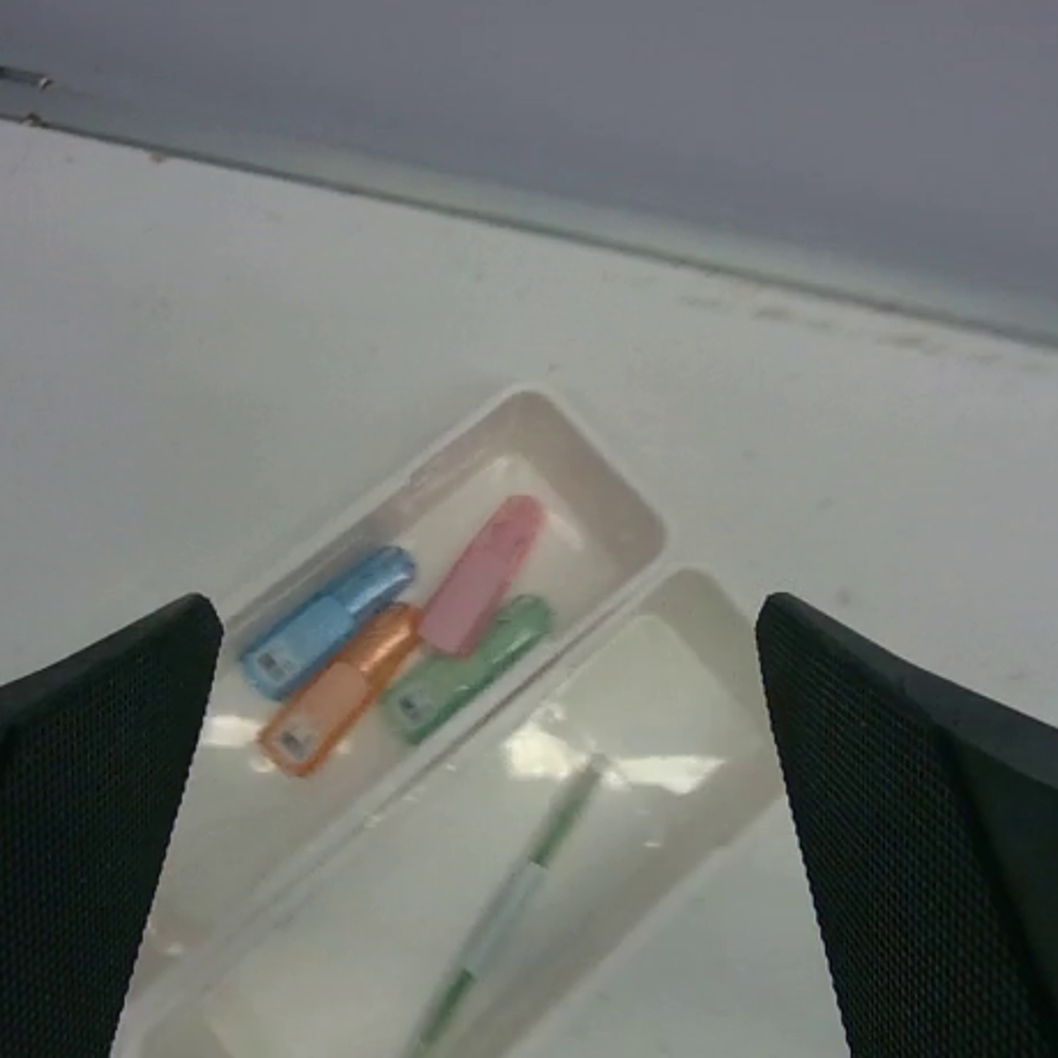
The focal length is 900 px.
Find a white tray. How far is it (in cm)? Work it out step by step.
Location: (252, 828)
Endpoints: (249, 585), (413, 779)
Apparent span = √((413 - 249)² + (779 - 585)²) = 254 px
Real span ≈ 9.4 cm
Depth = focal length · real span / apparent span = 900 · 9.4 / 254 = 33.3 cm
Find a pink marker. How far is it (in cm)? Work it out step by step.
Location: (462, 607)
Endpoints: (459, 559), (507, 586)
Apparent span = √((507 - 459)² + (586 - 559)²) = 55 px
Real span ≈ 2.4 cm
Depth = focal length · real span / apparent span = 900 · 2.4 / 55 = 39.3 cm
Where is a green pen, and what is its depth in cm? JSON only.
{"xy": [499, 918], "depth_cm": 36.5}
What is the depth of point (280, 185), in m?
0.459
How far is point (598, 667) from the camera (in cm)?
40.0
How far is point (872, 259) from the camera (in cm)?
48.1
